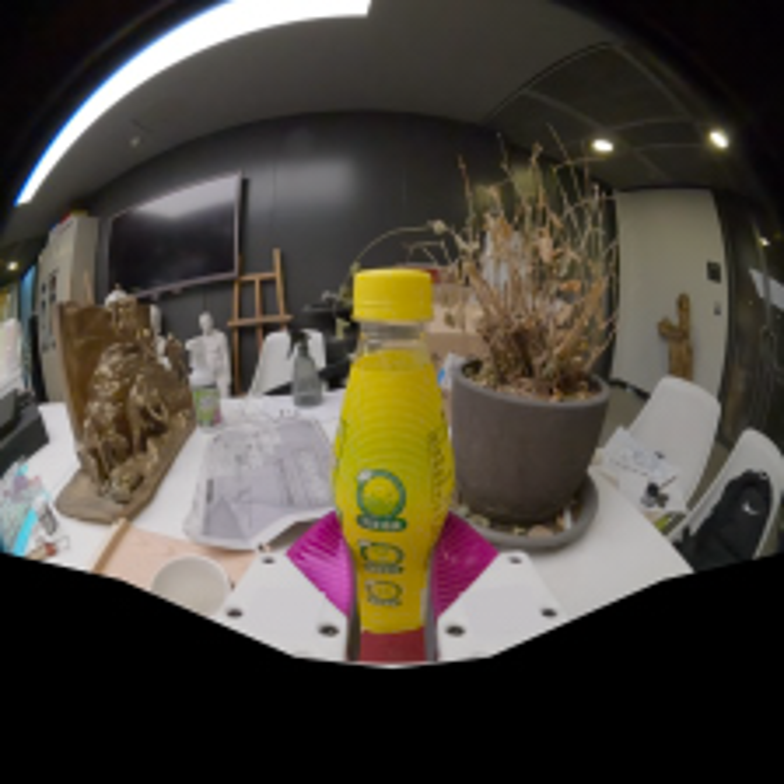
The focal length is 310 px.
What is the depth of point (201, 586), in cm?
19.7
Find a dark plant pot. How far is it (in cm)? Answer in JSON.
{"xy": [519, 460], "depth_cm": 32.0}
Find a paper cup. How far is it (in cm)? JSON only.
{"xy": [197, 582], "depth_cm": 19.5}
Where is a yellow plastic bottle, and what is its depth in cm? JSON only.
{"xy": [393, 481], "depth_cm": 10.0}
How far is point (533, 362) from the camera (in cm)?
34.7
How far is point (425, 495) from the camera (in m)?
0.103
